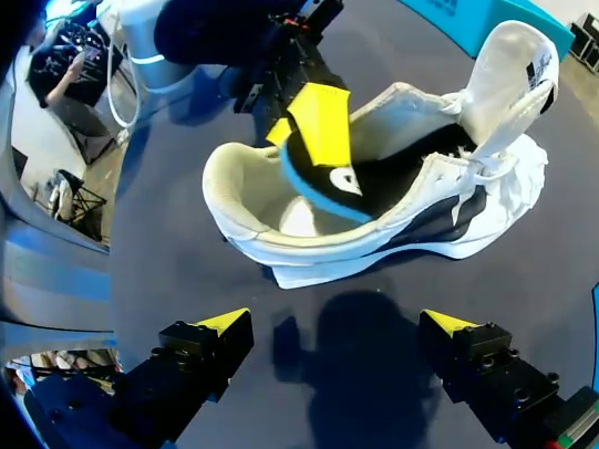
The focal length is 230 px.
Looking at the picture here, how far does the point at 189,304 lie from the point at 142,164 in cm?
24.6

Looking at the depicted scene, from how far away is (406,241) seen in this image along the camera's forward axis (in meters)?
0.126

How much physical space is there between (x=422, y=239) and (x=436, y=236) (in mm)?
11

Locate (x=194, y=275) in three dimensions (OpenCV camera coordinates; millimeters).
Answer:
(-112, 52, 223)

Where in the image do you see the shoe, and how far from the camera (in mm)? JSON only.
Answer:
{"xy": [411, 216], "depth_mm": 102}

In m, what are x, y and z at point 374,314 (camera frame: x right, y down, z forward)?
(0.060, 0.074, 0.174)

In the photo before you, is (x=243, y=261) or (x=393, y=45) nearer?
(x=243, y=261)

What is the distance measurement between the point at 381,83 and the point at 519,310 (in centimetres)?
30.9

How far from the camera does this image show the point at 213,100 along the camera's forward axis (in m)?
0.308

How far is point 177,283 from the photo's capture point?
0.226m

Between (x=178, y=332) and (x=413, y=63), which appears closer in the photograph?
(x=178, y=332)

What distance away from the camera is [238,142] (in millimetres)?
263

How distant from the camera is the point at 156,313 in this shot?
0.731 ft

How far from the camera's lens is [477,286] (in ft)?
0.511

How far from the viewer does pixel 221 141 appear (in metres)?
0.271

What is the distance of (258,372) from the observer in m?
0.180

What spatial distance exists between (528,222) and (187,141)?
0.436 meters

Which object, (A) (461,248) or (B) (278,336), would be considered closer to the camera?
(A) (461,248)
